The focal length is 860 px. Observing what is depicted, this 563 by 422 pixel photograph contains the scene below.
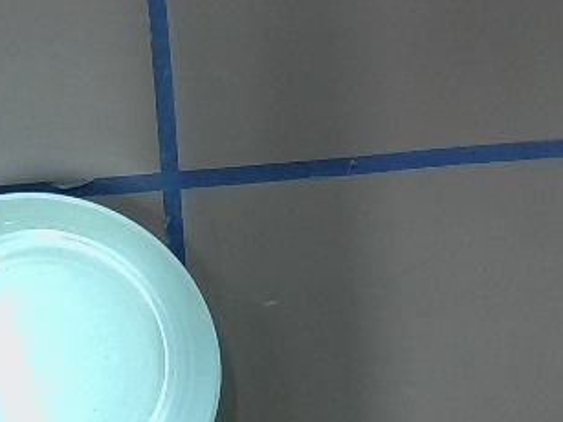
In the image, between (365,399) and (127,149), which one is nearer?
(127,149)

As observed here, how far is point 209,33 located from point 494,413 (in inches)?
10.74

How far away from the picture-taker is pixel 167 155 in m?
0.467

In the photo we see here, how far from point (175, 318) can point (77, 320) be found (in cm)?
5.5

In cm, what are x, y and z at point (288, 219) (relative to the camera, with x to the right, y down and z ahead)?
(0.4, 0.5, 48.0)

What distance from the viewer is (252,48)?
46.6 cm

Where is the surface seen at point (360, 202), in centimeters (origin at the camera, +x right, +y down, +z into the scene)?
(4.3, -0.4, 48.4)

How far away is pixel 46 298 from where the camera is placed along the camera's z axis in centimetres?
46.2

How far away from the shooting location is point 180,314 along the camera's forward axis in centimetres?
46.4

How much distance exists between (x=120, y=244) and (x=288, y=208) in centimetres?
9.6

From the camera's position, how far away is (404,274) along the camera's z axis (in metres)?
0.493

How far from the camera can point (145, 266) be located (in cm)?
45.9

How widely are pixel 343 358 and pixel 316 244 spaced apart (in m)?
0.069

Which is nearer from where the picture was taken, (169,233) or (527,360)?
(169,233)

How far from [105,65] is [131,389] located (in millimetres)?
180

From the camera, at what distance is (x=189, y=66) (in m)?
0.463

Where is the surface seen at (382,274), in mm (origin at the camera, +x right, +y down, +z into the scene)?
(56, 36, 491)

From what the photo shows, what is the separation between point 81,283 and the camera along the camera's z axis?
18.24 inches

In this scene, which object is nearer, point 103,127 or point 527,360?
point 103,127

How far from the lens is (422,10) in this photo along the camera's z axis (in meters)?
0.476

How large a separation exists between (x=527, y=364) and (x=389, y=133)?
6.24 inches
